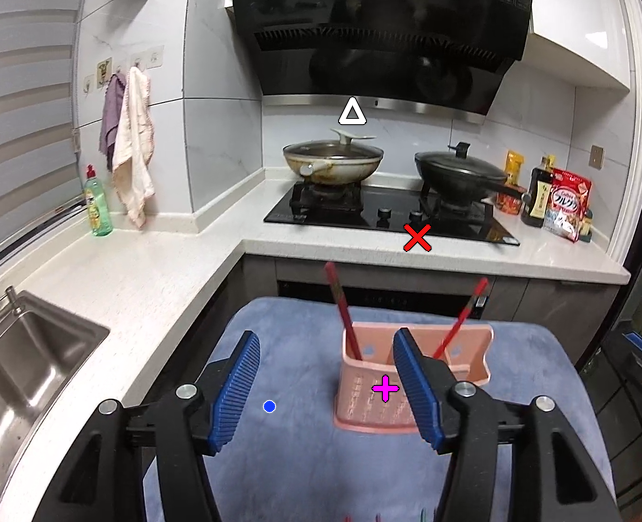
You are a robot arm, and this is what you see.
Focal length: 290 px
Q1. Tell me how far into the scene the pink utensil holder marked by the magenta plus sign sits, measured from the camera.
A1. around 285 millimeters

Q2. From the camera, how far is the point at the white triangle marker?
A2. around 1038 millimeters

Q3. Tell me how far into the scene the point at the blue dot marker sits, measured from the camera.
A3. around 367 millimeters

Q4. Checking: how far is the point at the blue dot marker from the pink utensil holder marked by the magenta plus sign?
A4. around 178 millimeters

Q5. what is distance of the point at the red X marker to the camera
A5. around 731 millimeters

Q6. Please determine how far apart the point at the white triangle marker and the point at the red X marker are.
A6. around 637 millimeters

